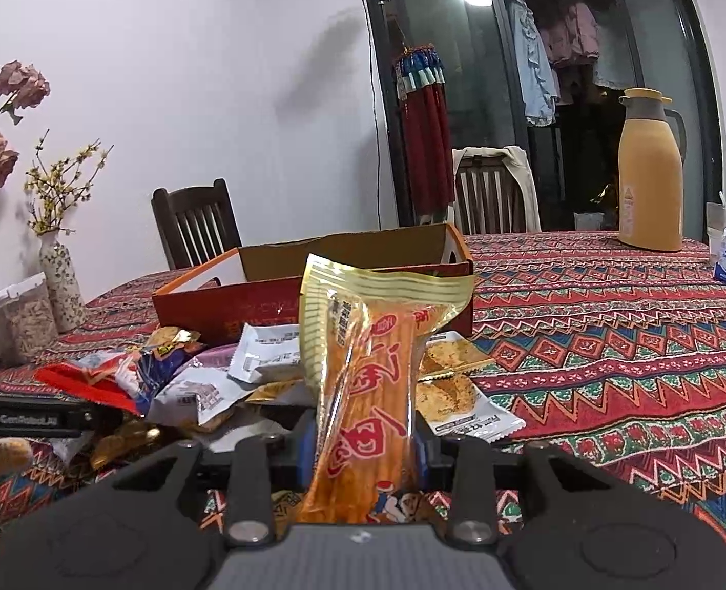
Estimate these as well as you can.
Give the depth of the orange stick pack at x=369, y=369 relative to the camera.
I'd estimate 0.139 m.

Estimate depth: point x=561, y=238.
Approximately 0.687 m.

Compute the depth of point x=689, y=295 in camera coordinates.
That's 0.350 m.

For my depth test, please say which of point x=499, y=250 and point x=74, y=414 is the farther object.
My answer is point x=499, y=250.

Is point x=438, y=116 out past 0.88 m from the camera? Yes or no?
Yes

